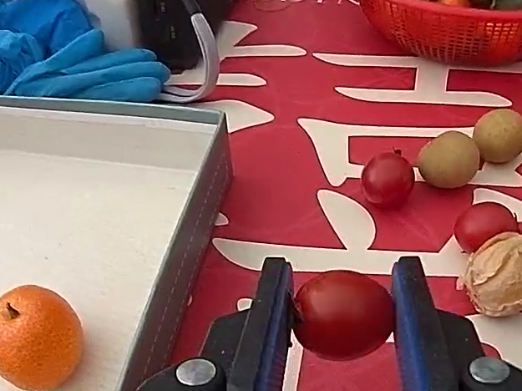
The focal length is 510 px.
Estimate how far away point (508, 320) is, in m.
0.178
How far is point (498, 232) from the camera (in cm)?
19.2
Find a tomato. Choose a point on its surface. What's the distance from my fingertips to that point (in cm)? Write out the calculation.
Where the fingertips would meet: at (337, 279), depth ~ 13.1 cm
Tomato: at (340, 312), depth ~ 10.6 cm
Ahead = object depth - fingertip depth = 10.6 - 13.1 = -2.5 cm
Right of the fingertips ~ 0.1 cm
Down from the fingertips ~ 0.1 cm
Total distance = sqrt(ahead**2 + right**2 + down**2) = sqrt((-2.5)**2 + 0.1**2 + 0.1**2) = 2.5 cm
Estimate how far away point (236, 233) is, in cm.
21.4
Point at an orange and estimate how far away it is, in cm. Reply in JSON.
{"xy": [33, 331], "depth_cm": 13.8}
